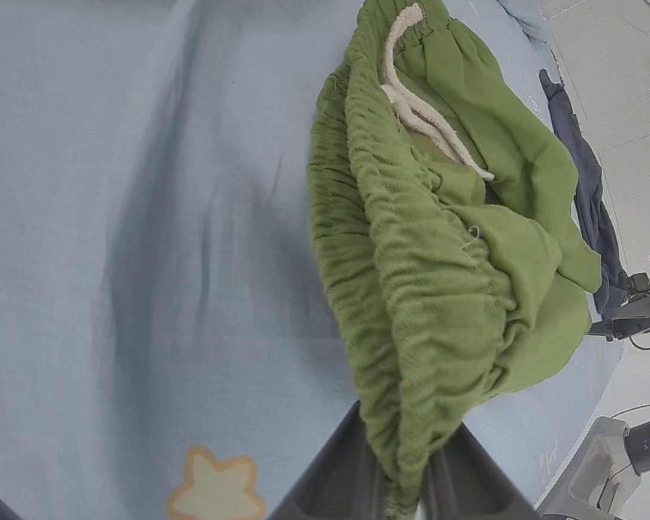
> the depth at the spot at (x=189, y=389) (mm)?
Roughly 101 mm
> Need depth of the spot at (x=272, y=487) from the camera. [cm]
Roughly 10.6 cm
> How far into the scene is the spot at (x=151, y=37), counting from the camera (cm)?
Roughly 10.6 cm
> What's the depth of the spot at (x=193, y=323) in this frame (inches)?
Roughly 4.2 in
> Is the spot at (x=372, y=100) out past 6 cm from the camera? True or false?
True
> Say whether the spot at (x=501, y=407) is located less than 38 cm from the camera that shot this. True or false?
True
